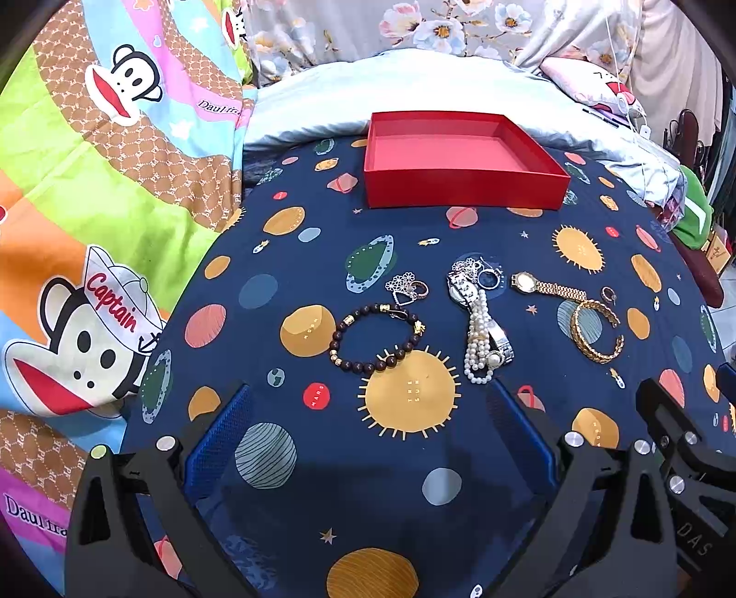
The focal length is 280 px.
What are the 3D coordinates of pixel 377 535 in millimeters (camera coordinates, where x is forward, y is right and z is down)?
(127, 6, 142)

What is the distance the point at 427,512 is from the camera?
0.435 feet

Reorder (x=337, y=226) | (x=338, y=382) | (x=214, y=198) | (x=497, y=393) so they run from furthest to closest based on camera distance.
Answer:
(x=214, y=198)
(x=337, y=226)
(x=338, y=382)
(x=497, y=393)

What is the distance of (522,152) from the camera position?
35.0 centimetres

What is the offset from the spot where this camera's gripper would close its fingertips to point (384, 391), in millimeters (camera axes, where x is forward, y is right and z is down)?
(56, 12, 29)

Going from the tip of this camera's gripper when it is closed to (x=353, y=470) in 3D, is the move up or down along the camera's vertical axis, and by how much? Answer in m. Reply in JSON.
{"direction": "down", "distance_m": 0.073}

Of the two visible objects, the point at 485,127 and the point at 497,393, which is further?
the point at 485,127

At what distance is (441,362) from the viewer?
0.637 ft

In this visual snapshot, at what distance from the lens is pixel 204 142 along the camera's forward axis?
16.28 inches

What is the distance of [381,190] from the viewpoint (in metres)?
0.289

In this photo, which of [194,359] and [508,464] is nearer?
[508,464]

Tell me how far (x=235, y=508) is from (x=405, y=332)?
0.184 metres

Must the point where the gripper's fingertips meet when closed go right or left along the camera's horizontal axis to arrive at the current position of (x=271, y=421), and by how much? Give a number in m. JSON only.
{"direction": "left", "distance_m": 0.068}

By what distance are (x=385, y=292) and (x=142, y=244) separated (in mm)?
312

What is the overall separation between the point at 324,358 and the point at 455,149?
0.382m

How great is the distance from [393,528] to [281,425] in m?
0.102

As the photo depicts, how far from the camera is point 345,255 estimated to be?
27.0cm

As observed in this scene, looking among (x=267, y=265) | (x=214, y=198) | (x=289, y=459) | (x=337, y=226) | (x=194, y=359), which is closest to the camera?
(x=289, y=459)

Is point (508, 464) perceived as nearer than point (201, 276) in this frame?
Yes

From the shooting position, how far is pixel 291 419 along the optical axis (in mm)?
178

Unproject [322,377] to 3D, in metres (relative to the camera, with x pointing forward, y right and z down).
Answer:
(0.197, -0.033, 0.057)

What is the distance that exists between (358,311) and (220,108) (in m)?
0.619

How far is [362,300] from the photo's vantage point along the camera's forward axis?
0.236 meters

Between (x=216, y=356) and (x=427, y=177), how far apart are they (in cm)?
26.7

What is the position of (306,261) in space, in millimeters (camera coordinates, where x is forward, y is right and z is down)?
(271, -60, -37)

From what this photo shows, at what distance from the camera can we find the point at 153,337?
0.269 metres

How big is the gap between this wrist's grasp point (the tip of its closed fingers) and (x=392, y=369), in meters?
0.069
